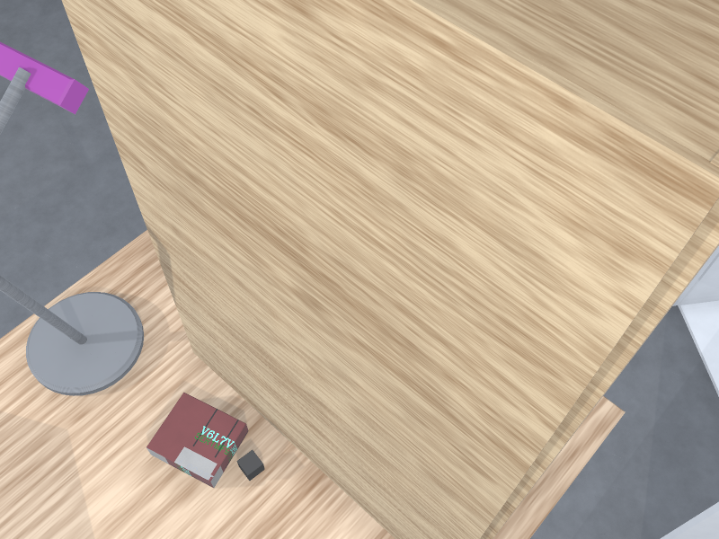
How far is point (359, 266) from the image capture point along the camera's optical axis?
0.413 m

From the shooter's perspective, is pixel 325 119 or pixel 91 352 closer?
pixel 325 119

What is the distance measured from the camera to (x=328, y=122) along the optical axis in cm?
33.8

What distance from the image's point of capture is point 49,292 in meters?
1.864

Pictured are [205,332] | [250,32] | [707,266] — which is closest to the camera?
[250,32]

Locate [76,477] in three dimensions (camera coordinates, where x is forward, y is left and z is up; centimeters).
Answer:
(80.4, 31.2, -22.9)

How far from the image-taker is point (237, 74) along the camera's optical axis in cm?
36.8

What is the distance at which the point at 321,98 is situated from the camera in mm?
329

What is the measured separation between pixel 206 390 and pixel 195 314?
0.143 meters

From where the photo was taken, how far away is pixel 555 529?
157.4cm

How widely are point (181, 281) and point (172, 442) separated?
0.662ft

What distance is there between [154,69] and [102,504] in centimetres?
53.7

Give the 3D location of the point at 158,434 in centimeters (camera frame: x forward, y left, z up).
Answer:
(80.6, 22.2, -18.2)

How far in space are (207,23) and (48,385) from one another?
24.47 inches

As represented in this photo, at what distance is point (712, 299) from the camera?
6.153 ft

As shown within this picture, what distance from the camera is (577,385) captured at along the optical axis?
33.3cm

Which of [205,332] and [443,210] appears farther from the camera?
[205,332]

